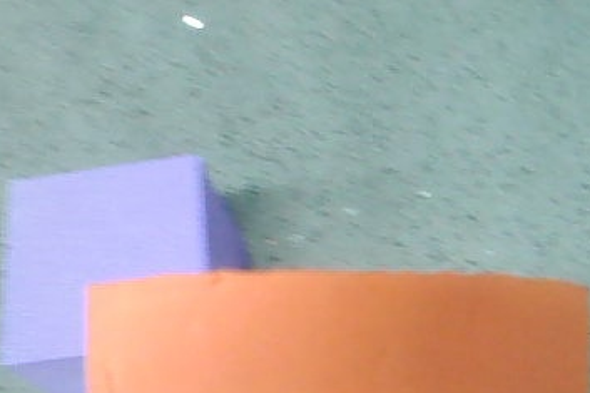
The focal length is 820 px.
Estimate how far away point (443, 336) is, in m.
0.085
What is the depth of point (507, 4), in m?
0.341
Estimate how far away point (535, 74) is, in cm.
32.4
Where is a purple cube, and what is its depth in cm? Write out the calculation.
Pixel: (152, 216)
Opposite edges: (0, 341), (201, 160)
Apparent size = sqrt((201 - 0)**2 + (341 - 160)**2) = 270 px
Physical size ~ 7.8 cm
Depth = focal length * physical size / apparent size = 820 * 7.8 / 270 = 23.7 cm
